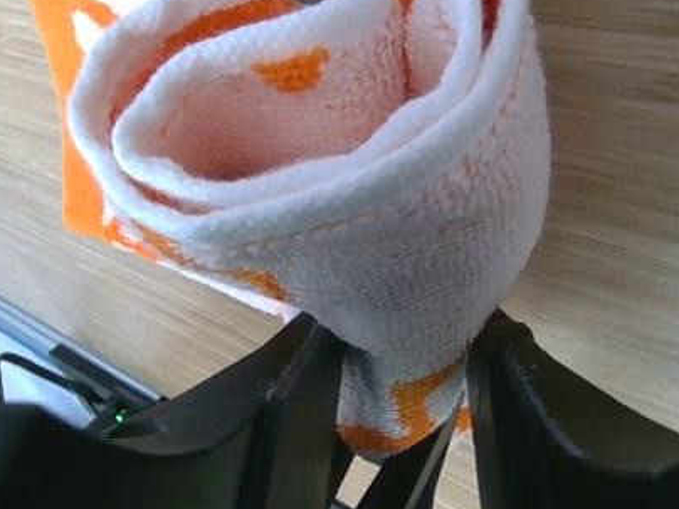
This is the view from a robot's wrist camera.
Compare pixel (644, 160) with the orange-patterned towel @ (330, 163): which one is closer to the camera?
orange-patterned towel @ (330, 163)
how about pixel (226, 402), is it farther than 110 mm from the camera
no
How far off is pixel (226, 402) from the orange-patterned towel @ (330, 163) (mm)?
33
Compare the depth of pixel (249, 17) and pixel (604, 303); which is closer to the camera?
pixel (249, 17)
